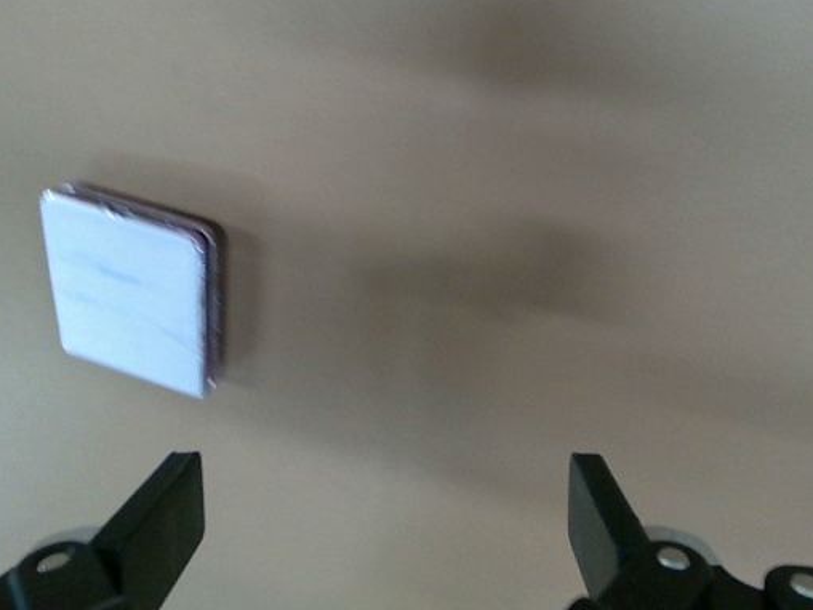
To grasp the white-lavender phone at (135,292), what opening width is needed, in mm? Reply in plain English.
A gripper closing on the white-lavender phone at (135,292) needs an opening of about 78 millimetres.

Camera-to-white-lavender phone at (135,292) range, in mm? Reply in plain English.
The range from the camera to the white-lavender phone at (135,292) is 267 millimetres.

